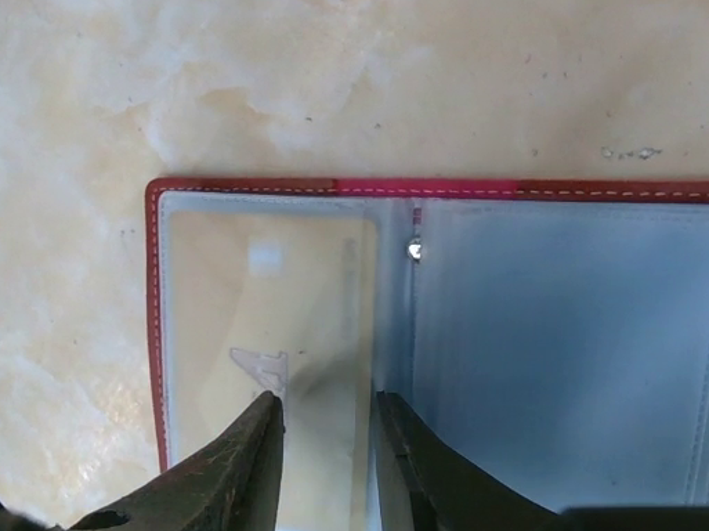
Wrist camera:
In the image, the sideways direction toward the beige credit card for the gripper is left.
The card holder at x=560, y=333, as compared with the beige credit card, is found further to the right in the image.
